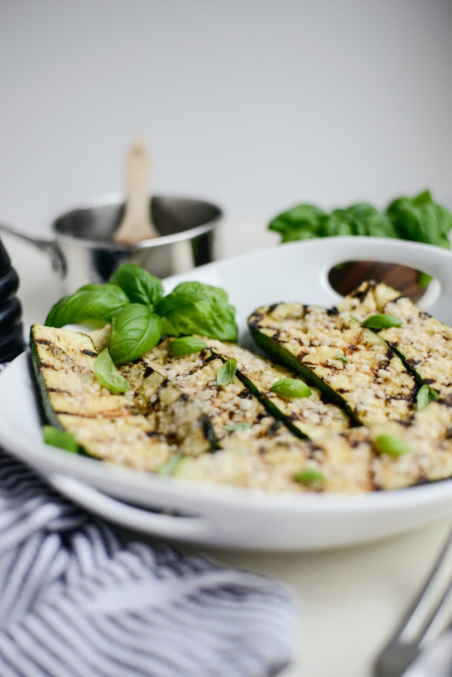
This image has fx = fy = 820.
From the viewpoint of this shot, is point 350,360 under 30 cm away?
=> no
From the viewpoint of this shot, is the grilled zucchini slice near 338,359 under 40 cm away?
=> no
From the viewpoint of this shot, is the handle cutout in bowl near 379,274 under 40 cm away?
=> no
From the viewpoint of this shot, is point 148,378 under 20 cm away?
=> no
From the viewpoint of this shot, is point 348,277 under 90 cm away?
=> yes
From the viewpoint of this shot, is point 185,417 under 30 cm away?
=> no
